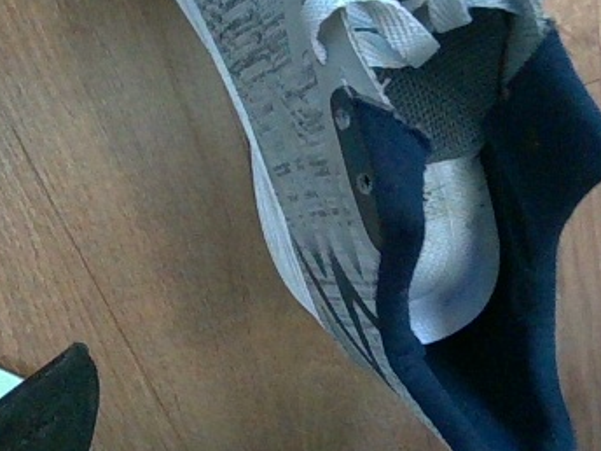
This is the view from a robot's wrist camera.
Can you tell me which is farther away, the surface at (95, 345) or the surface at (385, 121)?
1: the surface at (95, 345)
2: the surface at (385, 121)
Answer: 1: the surface at (95, 345)
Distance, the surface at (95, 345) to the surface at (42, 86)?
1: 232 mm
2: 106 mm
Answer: 2: 106 mm
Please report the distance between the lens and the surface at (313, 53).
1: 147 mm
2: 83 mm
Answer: 1: 147 mm
